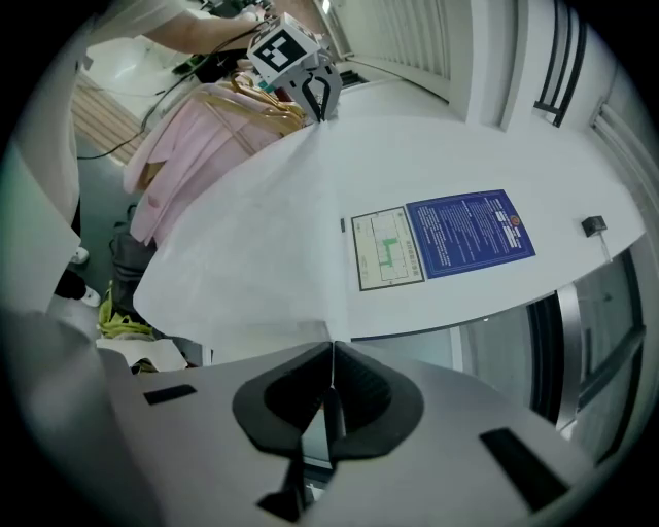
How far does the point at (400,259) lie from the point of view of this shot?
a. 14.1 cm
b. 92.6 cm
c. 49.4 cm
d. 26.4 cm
c
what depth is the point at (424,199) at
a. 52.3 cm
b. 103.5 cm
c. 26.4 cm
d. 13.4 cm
a
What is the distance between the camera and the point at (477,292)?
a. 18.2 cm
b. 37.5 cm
b
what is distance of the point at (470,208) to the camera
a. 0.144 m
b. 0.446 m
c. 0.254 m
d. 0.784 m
b
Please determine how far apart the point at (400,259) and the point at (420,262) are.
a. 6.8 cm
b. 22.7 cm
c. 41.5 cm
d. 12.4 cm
a
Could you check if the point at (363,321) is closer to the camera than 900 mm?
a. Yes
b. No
a
